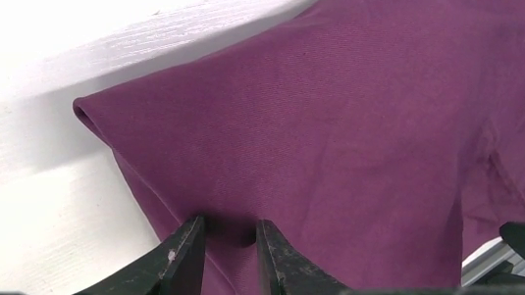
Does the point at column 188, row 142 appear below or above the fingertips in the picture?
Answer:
above
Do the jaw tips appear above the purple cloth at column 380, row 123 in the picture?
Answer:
no
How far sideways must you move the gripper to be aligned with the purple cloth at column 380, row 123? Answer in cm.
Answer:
8.1 centimeters right
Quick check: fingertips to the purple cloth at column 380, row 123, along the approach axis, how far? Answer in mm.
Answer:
~76 millimeters
